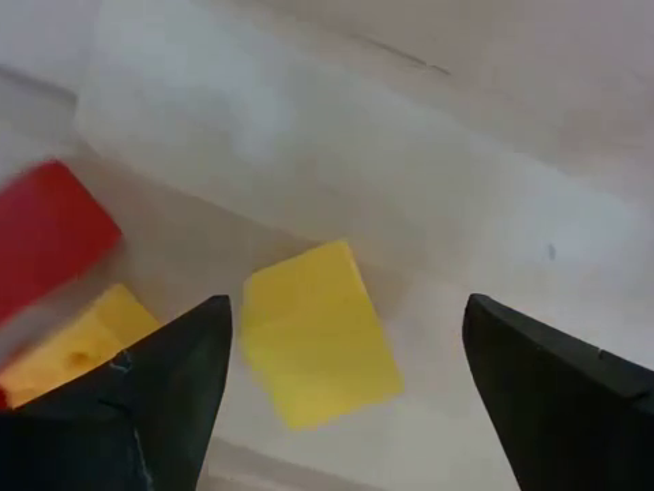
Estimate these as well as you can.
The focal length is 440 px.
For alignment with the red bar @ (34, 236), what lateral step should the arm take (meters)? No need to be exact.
left: 0.07
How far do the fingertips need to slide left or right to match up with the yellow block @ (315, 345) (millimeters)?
left: 10
